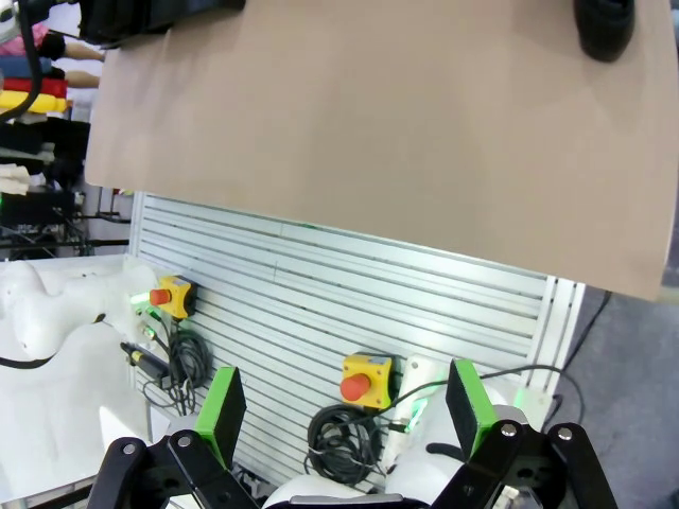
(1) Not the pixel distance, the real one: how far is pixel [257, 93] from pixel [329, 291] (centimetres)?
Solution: Around 35.8 centimetres, point to point.
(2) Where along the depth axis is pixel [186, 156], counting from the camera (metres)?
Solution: That's 0.644 metres.
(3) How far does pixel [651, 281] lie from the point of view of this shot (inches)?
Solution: It's roughly 13.0 inches from the lens.
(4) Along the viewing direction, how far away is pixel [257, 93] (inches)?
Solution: The camera is 22.0 inches from pixel [257, 93].
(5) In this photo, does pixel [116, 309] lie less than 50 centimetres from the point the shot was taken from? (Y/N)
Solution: N
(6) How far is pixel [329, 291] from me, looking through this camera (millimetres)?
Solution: Somewhere near 682 millimetres.
